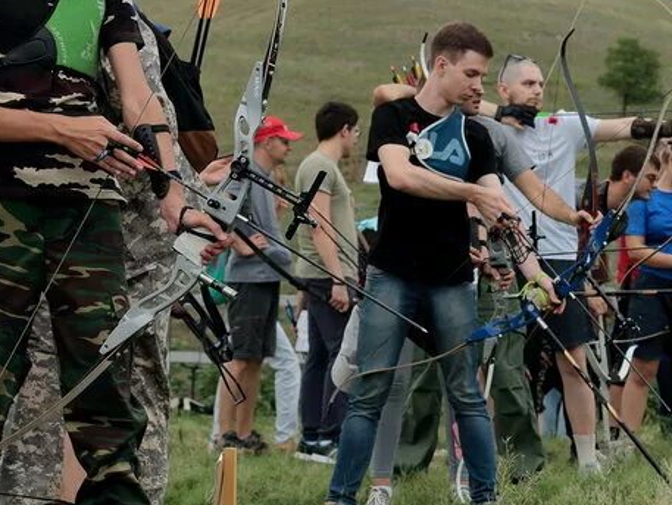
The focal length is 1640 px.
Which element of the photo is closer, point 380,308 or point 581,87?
point 380,308

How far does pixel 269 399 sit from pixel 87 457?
35.6 feet

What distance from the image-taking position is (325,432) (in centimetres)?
1078

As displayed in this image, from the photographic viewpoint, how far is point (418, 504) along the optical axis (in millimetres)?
7515

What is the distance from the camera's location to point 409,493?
7810 millimetres

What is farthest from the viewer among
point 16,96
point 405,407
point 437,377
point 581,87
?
point 581,87

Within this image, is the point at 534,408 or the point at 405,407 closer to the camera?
the point at 405,407

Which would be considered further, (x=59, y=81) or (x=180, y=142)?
(x=180, y=142)

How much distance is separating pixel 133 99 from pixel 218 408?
574 cm

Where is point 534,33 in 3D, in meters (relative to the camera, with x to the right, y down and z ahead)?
(8.53, -9.42, 70.02)

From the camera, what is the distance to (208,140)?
6160 millimetres

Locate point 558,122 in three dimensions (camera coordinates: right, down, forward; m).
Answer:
(1.16, -0.68, 8.52)

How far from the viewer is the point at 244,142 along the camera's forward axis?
17.7 feet

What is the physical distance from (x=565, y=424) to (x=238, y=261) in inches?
128

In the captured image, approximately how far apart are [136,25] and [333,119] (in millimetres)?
4548

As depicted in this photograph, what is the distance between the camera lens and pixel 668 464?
7.92 m

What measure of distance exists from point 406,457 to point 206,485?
3.82ft

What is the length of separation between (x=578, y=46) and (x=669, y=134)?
6642cm

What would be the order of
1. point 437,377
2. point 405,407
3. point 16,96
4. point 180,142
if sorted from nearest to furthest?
point 16,96 < point 180,142 < point 405,407 < point 437,377

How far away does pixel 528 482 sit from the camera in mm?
7243

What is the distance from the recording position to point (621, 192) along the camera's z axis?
9.41 m

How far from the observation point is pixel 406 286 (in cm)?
687

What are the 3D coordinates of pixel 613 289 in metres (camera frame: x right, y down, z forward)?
(1.56, 0.21, 9.16)
